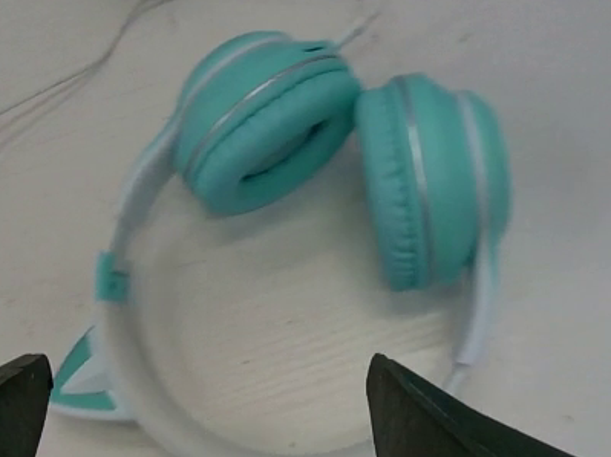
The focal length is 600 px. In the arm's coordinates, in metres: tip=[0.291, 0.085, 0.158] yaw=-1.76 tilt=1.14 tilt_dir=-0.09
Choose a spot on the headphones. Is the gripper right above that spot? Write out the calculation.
Headphones: pixel (415, 178)
Spot straight below the gripper: (283, 413)
Gap right in the picture ≈ 0.060 m
Gap up in the picture ≈ 0.081 m
Picture right, in the arm's axes = (cos(yaw), sin(yaw)) = (cos(-1.76), sin(-1.76)) = (-0.188, -0.982)
Picture up, in the arm's axes = (-sin(yaw), cos(yaw)) = (0.982, -0.188)
Move = gap right * picture right + gap up * picture up = 0.060 * (-0.188, -0.982) + 0.081 * (0.982, -0.188) = (0.068, -0.074) m
Target = tip + move = (0.291, 0.085) + (0.068, -0.074) = (0.359, 0.011) m
Length of the move = sqrt(0.068^2 + (-0.074)^2) = 0.100 m
Lined up (within 0.02 m)? 0.100 >= 0.02, so no
